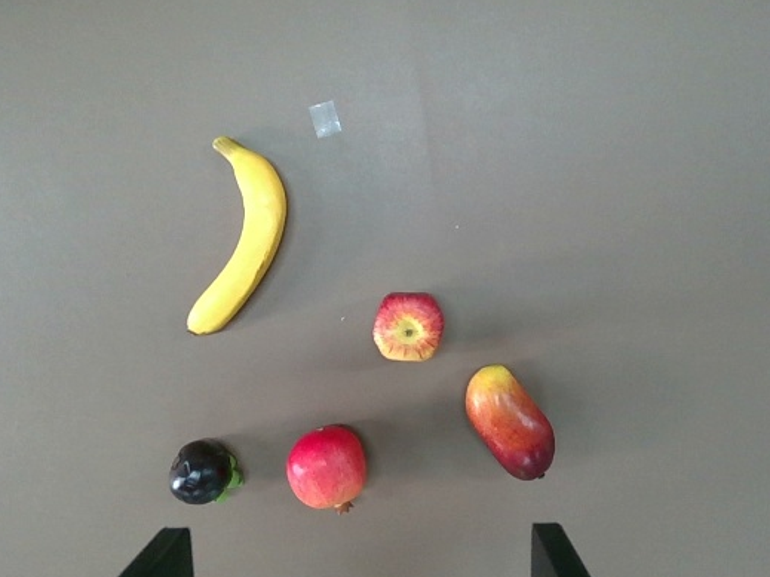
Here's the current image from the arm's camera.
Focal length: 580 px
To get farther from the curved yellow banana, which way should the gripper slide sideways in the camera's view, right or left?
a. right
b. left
a.
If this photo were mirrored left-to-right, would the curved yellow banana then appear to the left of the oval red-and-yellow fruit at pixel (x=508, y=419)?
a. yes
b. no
b.
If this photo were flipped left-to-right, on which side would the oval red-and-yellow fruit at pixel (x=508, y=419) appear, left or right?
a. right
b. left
b.
